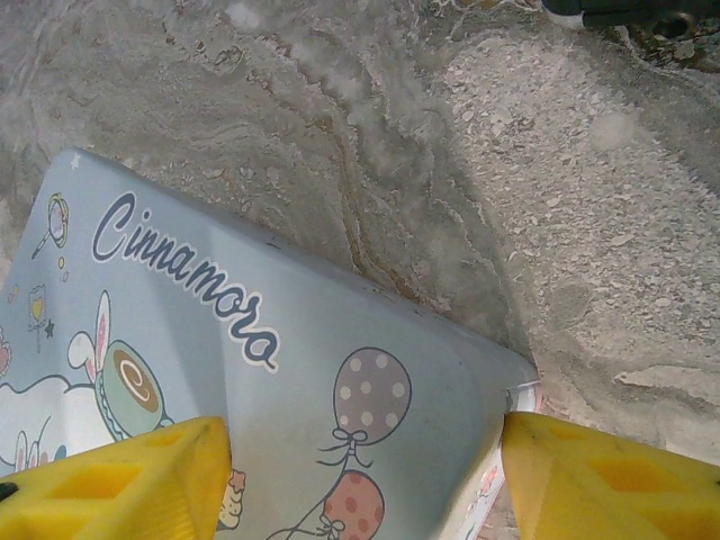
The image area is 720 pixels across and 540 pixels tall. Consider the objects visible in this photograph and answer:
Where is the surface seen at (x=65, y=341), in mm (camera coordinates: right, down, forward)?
(-91, 22, 134)

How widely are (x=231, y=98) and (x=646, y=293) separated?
0.684 ft

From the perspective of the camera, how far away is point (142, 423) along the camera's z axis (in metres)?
0.110

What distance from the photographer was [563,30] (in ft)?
0.482

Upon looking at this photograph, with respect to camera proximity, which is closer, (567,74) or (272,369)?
(272,369)

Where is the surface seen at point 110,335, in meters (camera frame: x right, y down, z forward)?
(-0.070, 0.018, 0.122)

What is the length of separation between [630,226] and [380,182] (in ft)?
0.289

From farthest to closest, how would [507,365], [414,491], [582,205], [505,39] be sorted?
[505,39] > [582,205] > [507,365] > [414,491]

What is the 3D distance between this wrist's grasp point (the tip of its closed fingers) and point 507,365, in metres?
0.040

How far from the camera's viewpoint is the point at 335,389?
86 millimetres

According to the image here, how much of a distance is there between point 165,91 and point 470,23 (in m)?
0.189

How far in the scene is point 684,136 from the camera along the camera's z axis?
124 millimetres

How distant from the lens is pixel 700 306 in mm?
116

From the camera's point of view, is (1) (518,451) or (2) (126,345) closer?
(1) (518,451)

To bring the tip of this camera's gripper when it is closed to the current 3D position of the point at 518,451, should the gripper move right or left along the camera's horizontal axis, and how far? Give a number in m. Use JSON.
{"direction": "right", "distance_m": 0.030}

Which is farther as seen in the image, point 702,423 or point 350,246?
point 350,246

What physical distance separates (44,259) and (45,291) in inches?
0.47

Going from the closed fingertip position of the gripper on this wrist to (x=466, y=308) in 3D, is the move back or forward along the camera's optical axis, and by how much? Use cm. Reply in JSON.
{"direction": "forward", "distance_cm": 5.5}

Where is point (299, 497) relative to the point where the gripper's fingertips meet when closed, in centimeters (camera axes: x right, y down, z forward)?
(-1.3, 1.0, -0.7)

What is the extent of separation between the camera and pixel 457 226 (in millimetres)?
155

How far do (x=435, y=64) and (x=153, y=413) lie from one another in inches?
6.07

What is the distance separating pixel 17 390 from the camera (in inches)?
5.68

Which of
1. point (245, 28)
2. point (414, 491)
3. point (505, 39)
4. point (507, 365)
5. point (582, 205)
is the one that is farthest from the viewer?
point (245, 28)

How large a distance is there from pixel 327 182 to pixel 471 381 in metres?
0.130

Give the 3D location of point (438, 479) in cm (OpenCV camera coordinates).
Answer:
(1.3, 3.6, 7.5)

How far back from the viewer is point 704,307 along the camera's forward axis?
0.115 meters

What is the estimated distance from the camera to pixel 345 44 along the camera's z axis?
196mm
